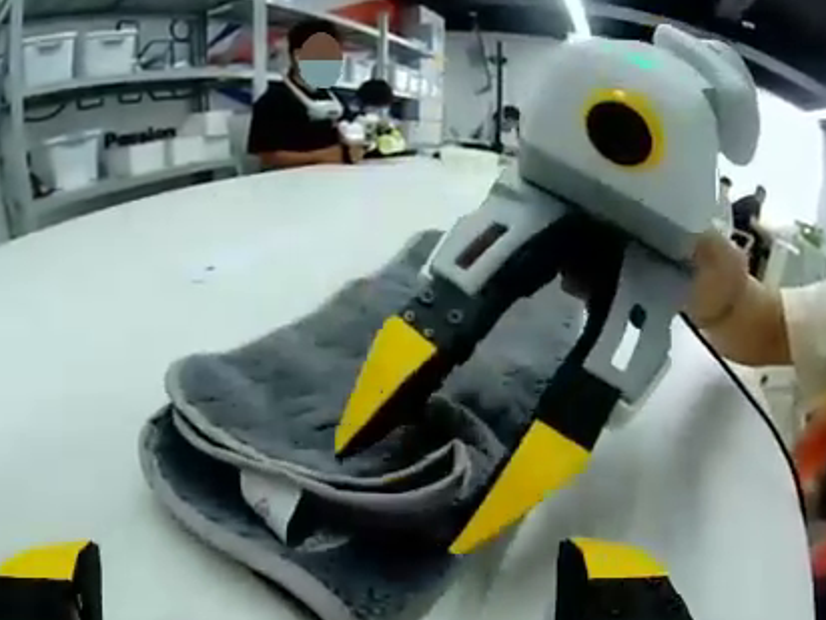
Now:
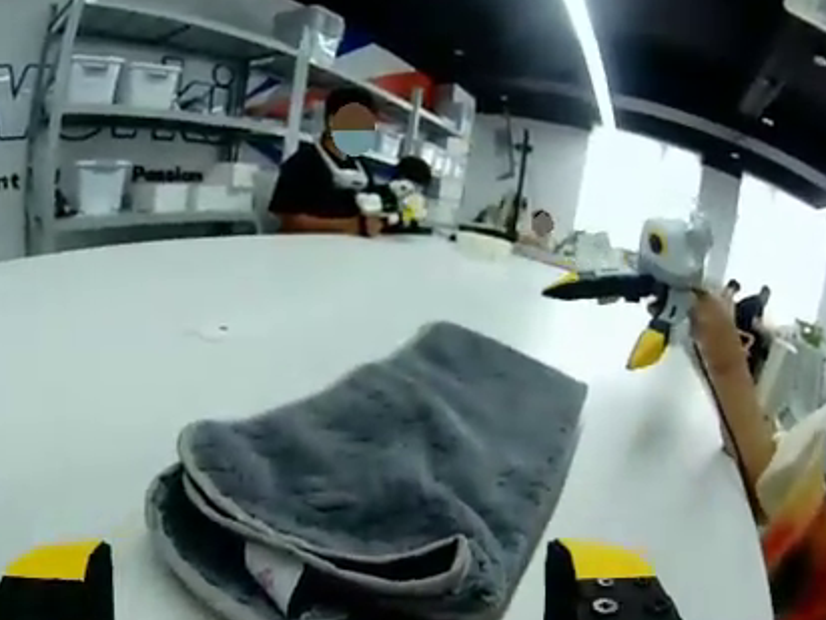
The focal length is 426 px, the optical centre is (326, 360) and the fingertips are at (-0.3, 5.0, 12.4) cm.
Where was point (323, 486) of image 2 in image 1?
[318, 405]
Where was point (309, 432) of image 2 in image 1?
[301, 353]
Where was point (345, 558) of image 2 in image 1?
[343, 479]
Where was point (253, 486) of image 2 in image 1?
[245, 413]
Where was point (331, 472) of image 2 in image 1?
[326, 390]
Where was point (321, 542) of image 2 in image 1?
[318, 465]
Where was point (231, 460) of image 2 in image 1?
[221, 390]
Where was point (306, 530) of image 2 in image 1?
[302, 453]
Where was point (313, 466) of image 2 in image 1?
[306, 386]
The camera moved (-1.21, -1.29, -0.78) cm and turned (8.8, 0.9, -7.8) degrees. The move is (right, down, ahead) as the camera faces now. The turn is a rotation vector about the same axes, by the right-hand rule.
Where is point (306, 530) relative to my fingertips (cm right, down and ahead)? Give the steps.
In image 1: (302, 453)
Lens distortion: small
Without the rotation = (302, 453) rotated by (-8.8, -0.9, 7.8) degrees = (276, 520)
Disparity in x = 276 - 306 = -30 px
Pixels from centre = 276 - 326 = -50 px
Depth = (focal length * move right - pixels from centre * move ahead) / disparity = (426 * (-1.21) - (-50) * (-0.78)) / (-30) = (-515.46 - 39) / (-30) = -554.46 / (-30) = 18.5 cm
Right of the camera ~ -0.9 cm
Down from the camera ~ 7.8 cm
Offset = (right, down, depth) - fingertips = (-0.9, 7.8, 18.5) - (-0.3, 5.0, 12.4) = (-0.6, 2.8, 6.1) cm
Between the fingers? no
